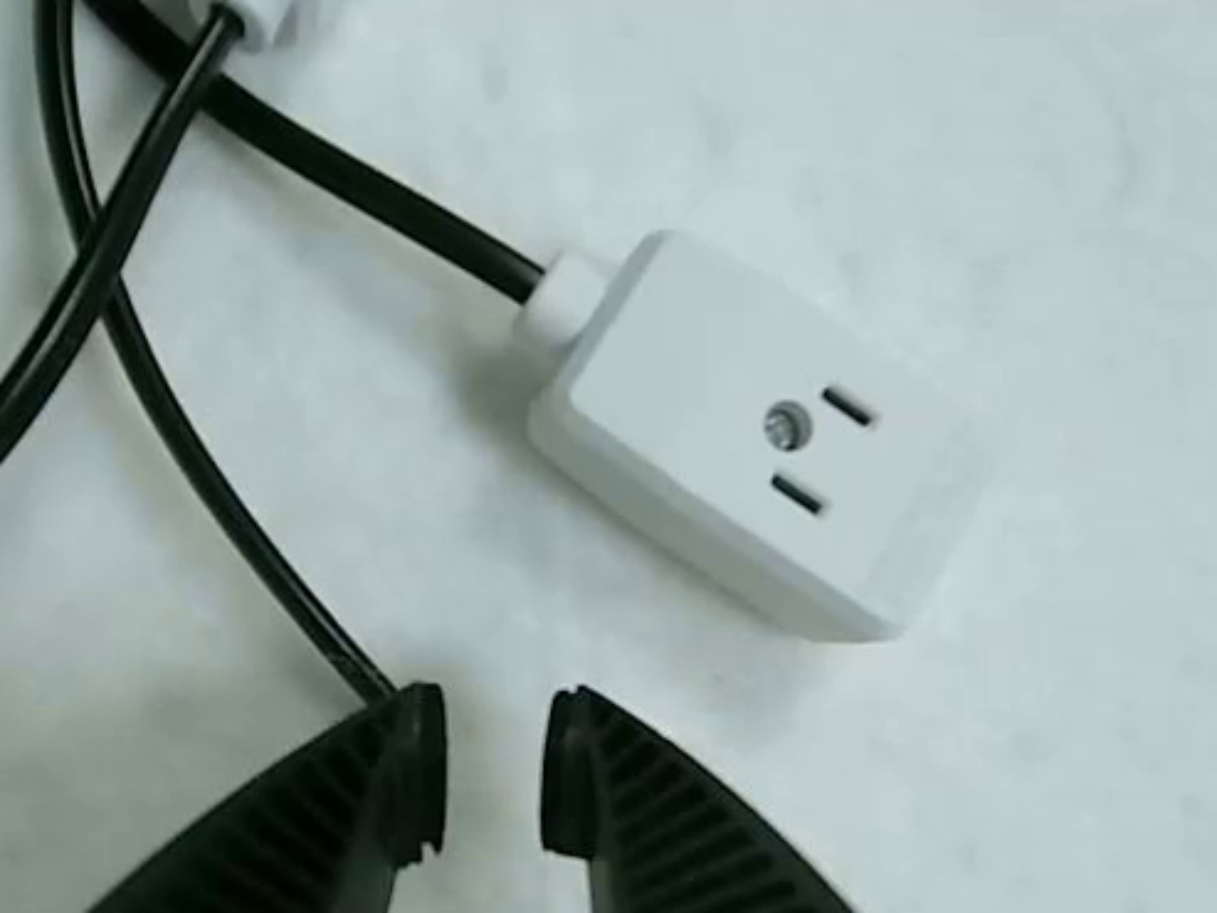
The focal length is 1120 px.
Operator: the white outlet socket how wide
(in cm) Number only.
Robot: 3.8
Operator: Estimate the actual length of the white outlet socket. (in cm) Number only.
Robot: 5.6
